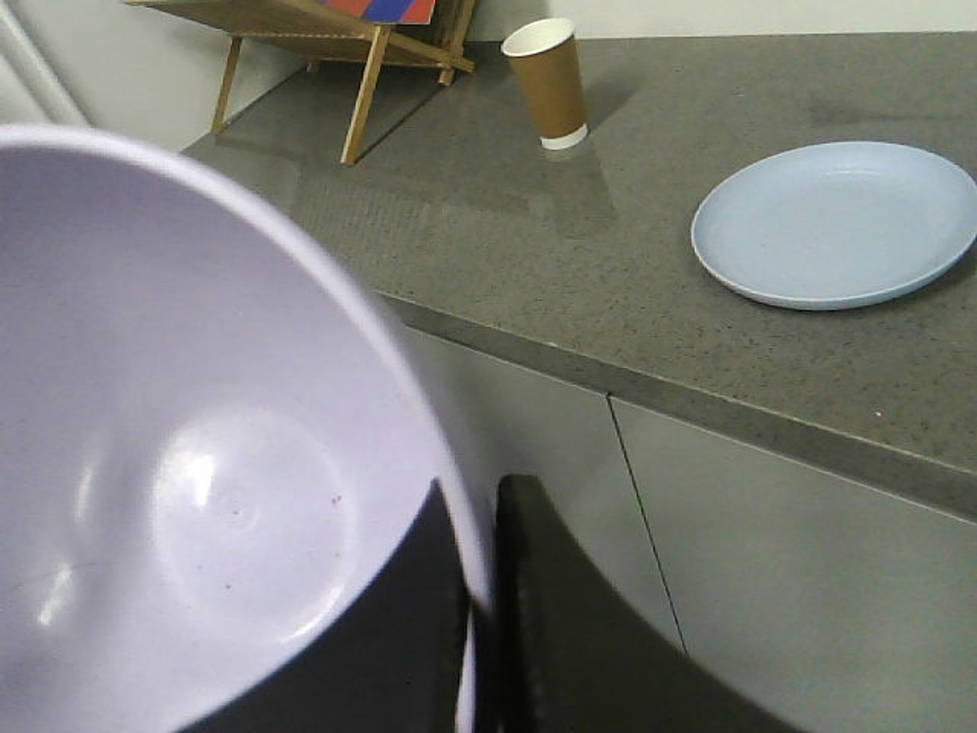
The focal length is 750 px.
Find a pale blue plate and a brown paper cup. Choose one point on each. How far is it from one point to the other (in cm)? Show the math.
Pale blue plate: at (835, 225), depth ≈ 66.1 cm
Brown paper cup: at (545, 84), depth ≈ 87.5 cm
Gap in the image plane ≈ 30.9 cm
Depth gap = 87.5 − 66.1 = 21.4 cm
Straight-line distance = √(gap in the image plane² + depth gap²) = √(30.9² + 21.4²) = 37.6 cm
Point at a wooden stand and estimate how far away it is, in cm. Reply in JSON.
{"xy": [345, 40], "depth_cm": 111.7}
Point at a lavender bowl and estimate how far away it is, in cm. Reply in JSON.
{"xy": [182, 457], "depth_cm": 16.2}
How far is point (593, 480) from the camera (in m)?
0.831
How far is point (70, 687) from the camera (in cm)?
14.9
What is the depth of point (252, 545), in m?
0.158
